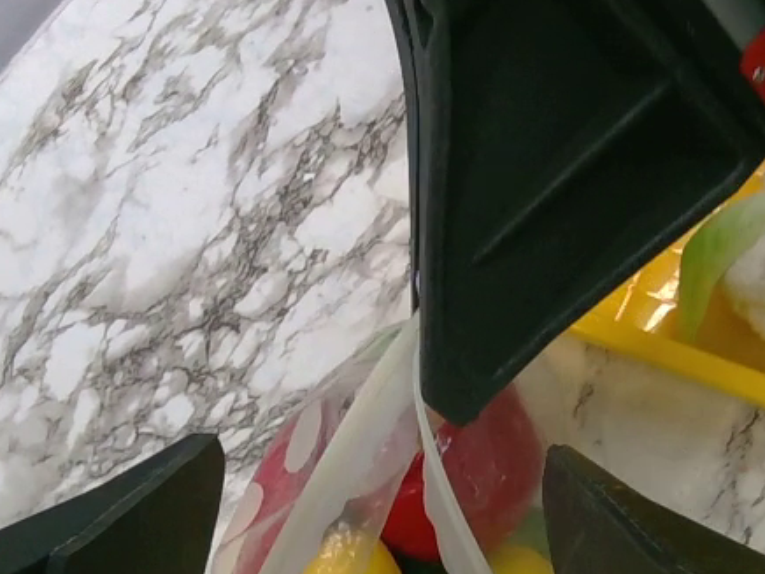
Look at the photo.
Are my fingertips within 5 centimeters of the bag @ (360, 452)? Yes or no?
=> yes
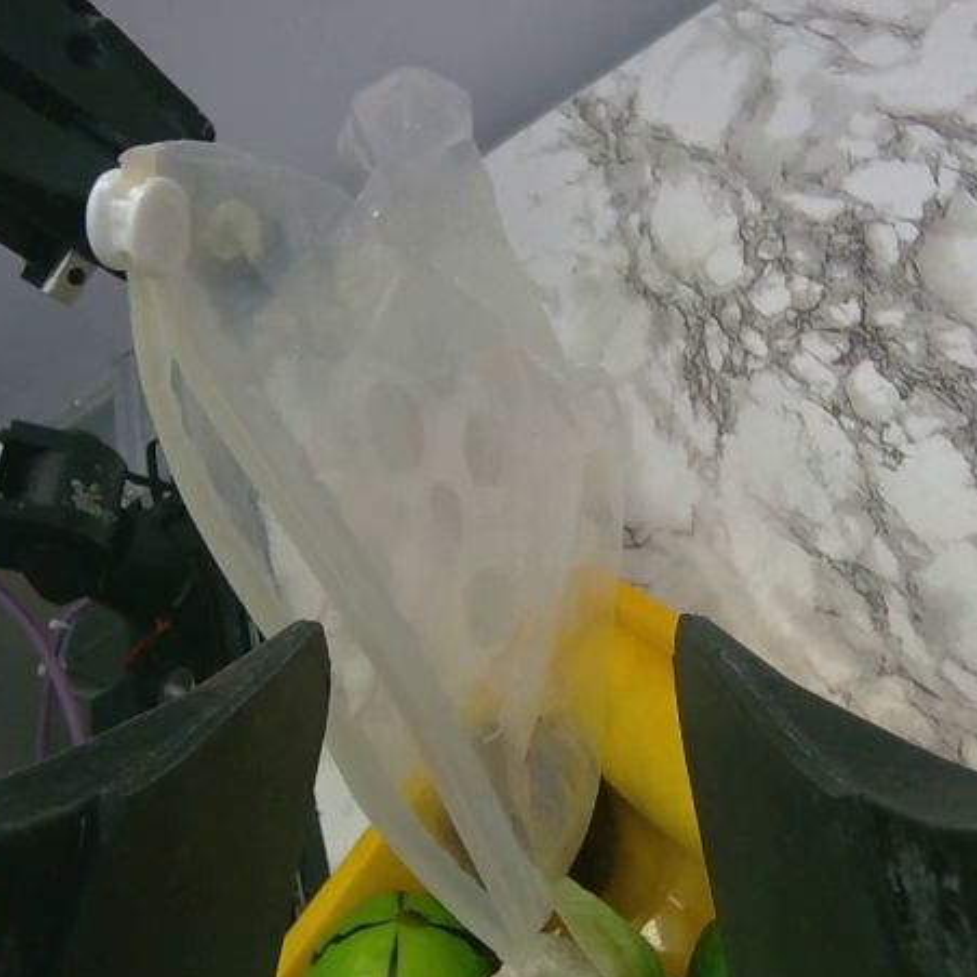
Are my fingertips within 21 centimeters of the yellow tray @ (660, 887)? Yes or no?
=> no
